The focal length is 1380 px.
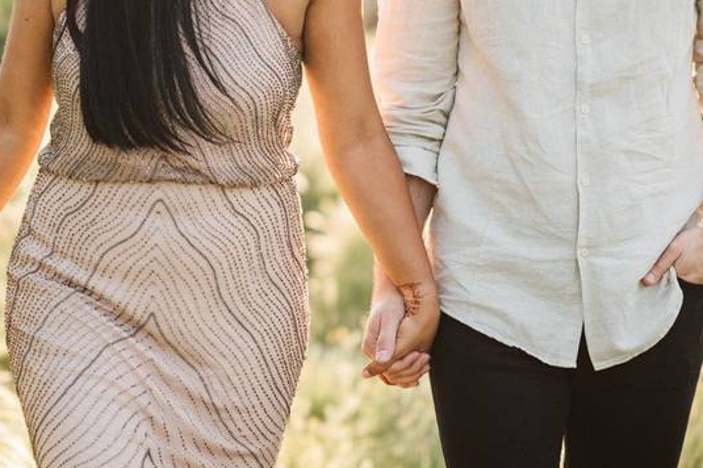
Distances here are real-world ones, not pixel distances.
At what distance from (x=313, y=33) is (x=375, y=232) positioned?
43 centimetres

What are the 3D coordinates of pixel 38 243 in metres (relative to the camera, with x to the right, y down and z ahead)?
(-0.64, 0.02, 2.81)

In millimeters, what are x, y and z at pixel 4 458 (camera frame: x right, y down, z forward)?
(-1040, 672, 4143)

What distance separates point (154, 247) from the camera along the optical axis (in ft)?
8.96

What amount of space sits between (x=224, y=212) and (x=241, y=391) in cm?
36

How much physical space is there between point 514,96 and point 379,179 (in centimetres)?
36

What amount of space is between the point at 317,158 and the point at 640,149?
22.3 feet

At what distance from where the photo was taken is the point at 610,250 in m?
2.71

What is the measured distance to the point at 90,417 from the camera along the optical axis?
100 inches

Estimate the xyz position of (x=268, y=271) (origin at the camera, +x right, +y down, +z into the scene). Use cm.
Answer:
(-17, 8, 282)

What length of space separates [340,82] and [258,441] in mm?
763

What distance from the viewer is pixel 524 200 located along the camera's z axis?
108 inches

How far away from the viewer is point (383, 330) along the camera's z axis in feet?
9.47

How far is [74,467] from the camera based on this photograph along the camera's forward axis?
2.51 meters

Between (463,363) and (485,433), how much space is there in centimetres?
14

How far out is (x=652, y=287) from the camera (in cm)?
274

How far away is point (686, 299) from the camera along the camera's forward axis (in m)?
2.80

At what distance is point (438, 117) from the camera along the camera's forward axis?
2.87 m
